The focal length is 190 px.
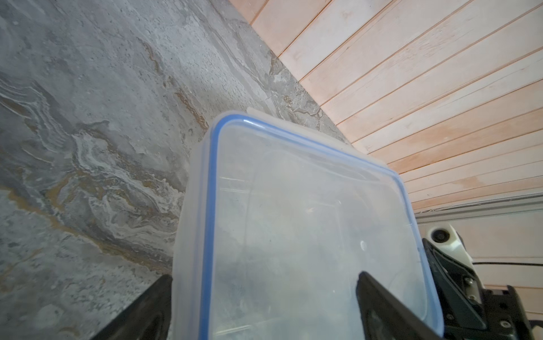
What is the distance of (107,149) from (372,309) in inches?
7.30

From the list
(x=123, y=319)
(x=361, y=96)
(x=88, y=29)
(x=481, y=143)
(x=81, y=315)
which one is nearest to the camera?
(x=123, y=319)

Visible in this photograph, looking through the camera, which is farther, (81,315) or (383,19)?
(383,19)

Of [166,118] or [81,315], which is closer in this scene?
[81,315]

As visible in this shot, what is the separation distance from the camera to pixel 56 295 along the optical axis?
0.341 feet

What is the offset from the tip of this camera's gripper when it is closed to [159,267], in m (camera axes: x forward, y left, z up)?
(0.043, 0.079, -0.013)

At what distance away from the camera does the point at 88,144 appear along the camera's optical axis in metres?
0.13

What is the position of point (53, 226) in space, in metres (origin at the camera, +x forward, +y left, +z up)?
(0.110, 0.124, -0.029)

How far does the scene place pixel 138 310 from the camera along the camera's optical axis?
6.7 centimetres

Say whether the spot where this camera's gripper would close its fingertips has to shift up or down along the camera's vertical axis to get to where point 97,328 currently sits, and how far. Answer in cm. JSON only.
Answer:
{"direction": "down", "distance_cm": 3.4}

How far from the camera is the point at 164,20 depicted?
201 millimetres

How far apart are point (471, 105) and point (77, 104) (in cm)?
62.1

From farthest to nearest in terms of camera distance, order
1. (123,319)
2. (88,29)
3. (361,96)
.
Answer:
(361,96)
(88,29)
(123,319)

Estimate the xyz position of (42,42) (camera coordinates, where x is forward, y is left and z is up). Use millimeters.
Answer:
(130, 153, 85)

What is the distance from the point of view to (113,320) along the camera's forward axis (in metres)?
0.06

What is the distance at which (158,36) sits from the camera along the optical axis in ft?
0.63

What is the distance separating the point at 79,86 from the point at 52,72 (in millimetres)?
14

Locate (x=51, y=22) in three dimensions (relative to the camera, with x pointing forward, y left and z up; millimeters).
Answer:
(137, 155, 102)

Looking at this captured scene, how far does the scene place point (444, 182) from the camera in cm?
58.0

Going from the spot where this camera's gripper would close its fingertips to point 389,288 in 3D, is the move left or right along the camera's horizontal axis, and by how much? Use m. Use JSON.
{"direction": "right", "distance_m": 0.136}

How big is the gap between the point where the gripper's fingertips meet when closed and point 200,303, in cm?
3.5

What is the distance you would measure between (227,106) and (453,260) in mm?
330

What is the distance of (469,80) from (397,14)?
19.8 centimetres

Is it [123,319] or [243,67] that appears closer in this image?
[123,319]

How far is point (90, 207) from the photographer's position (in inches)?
4.85

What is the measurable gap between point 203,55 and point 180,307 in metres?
0.23

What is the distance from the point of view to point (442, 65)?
13.60 inches
